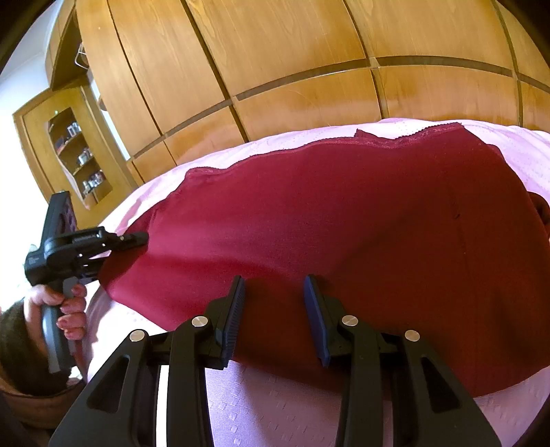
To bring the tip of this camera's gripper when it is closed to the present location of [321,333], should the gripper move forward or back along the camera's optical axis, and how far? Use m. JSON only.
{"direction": "back", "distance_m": 0.057}

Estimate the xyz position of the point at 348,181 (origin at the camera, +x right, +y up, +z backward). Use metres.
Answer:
(0.059, 0.038, -0.158)

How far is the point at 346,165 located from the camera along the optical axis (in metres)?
0.171

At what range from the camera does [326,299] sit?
0.296 ft

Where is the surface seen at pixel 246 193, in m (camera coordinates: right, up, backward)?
(-0.028, 0.034, -0.202)

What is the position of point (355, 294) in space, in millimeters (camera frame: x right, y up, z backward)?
(43, -35, -102)

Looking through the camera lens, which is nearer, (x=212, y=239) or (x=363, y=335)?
(x=363, y=335)

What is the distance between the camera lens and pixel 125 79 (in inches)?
21.32

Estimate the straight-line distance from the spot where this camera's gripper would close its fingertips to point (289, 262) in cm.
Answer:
1.7

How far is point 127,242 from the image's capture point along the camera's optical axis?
0.212 metres

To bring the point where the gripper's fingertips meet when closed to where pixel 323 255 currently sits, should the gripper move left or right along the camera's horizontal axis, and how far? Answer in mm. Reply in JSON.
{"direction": "right", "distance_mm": 29}

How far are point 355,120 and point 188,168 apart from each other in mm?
479

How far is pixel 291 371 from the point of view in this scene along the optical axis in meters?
0.087

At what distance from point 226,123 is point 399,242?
61.4 centimetres

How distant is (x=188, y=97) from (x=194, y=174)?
44.9 centimetres

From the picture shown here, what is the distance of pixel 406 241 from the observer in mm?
113

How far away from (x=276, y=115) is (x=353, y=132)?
25.4cm

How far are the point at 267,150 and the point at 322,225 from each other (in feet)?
1.011

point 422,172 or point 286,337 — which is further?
point 422,172

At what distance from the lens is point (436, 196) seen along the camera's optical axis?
120mm

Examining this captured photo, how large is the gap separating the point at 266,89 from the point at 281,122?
0.100 meters

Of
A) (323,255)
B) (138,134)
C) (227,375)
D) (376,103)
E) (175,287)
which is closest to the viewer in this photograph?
(227,375)

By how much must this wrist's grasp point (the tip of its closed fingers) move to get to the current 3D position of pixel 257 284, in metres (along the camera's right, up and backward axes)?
(-0.012, 0.002, 0.003)

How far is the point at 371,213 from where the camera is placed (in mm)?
131

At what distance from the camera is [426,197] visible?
0.405ft

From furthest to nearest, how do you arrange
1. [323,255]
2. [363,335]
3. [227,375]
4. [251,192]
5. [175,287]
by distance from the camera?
1. [251,192]
2. [175,287]
3. [323,255]
4. [227,375]
5. [363,335]

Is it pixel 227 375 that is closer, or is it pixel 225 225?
pixel 227 375
